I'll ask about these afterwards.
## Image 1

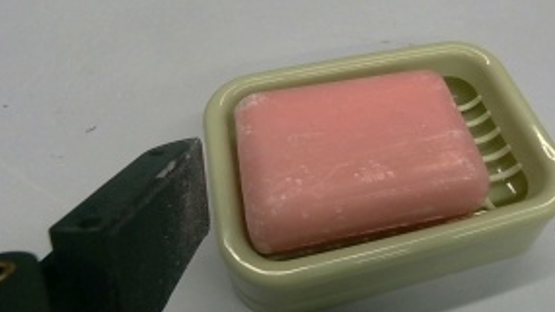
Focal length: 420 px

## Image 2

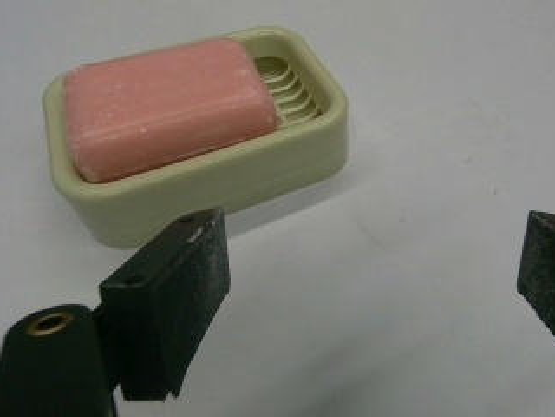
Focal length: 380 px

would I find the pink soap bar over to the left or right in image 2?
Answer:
left
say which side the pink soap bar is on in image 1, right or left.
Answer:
right
